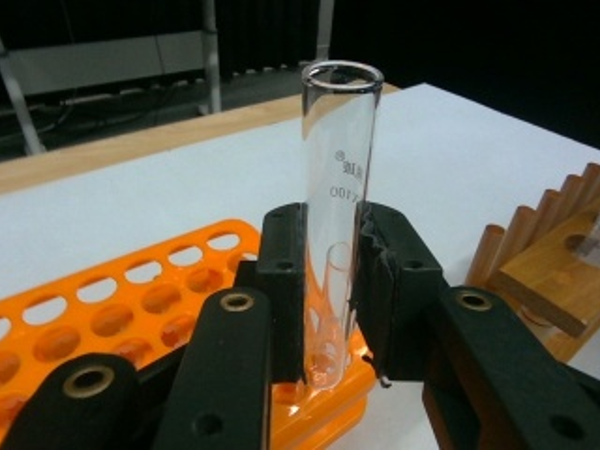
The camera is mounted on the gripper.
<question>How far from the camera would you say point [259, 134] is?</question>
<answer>Looks like 439 mm.</answer>
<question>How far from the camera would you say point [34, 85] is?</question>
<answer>Looks like 1429 mm.</answer>
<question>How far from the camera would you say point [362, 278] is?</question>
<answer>Looks like 89 mm.</answer>
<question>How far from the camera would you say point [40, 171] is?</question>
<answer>Looks like 386 mm.</answer>
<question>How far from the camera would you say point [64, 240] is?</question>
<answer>Looks like 284 mm.</answer>
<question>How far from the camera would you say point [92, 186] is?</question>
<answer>Looks like 339 mm.</answer>
